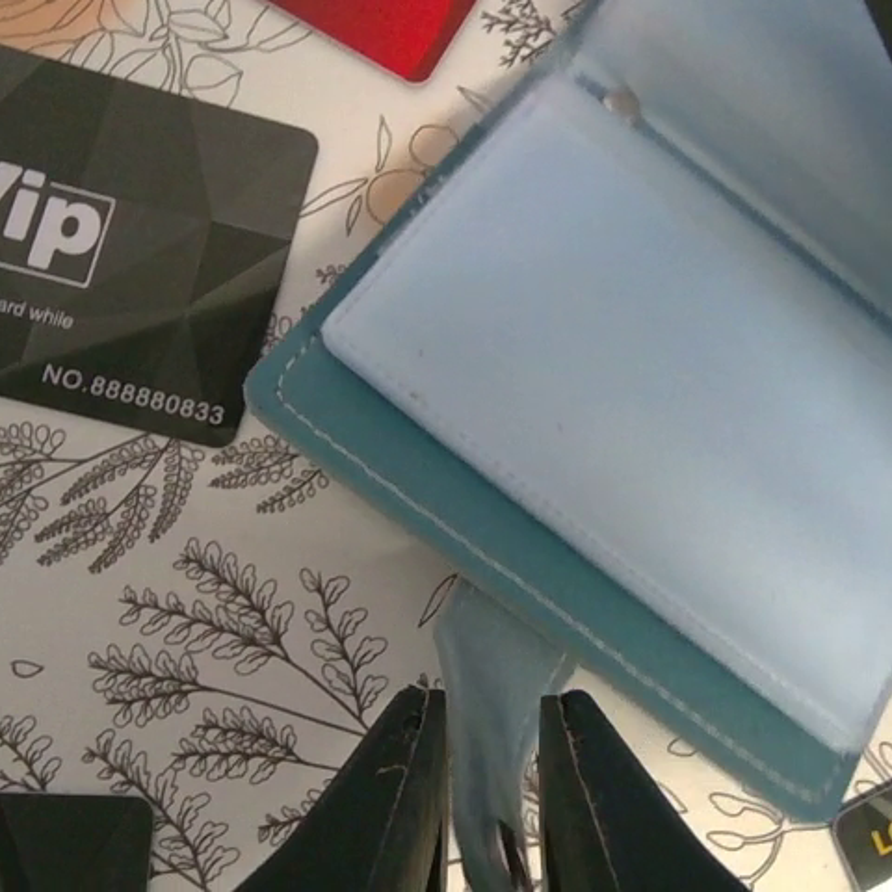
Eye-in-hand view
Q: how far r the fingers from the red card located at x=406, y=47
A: 11.0 centimeters
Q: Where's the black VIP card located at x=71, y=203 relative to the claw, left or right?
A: left
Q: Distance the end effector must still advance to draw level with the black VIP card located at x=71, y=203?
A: 5.5 centimeters
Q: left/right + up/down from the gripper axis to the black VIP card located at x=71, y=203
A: 6.6 centimeters left, 5.3 centimeters up
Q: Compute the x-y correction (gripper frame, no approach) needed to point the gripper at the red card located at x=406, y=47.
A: 1.6 centimeters left, 7.5 centimeters up
